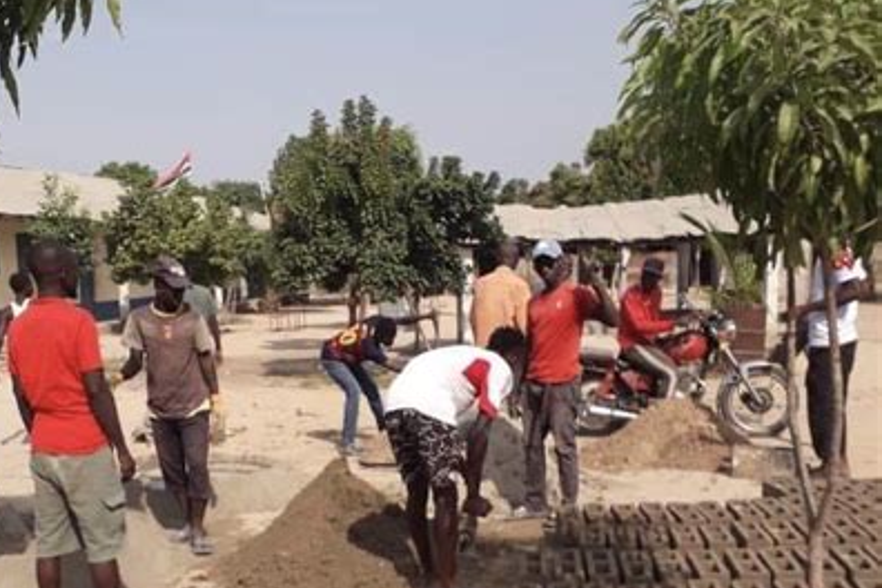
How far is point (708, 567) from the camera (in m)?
4.801
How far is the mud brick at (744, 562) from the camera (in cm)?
476.6
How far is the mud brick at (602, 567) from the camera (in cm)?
489.1
